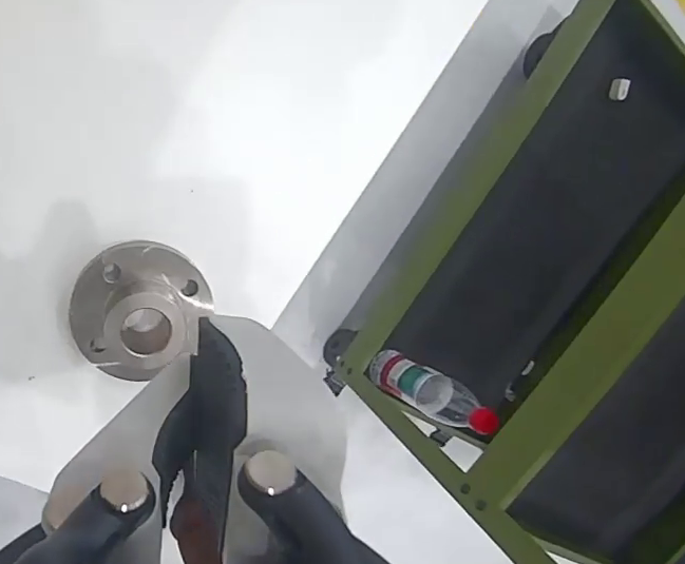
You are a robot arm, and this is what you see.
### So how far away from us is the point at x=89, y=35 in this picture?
~0.158 m.

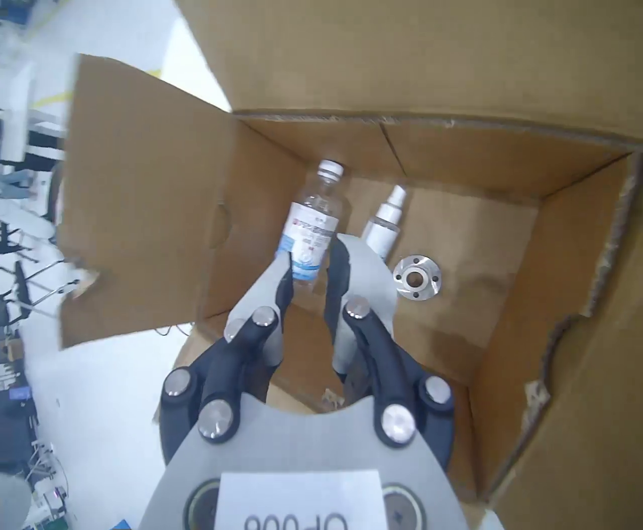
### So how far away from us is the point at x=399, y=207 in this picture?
~0.288 m.

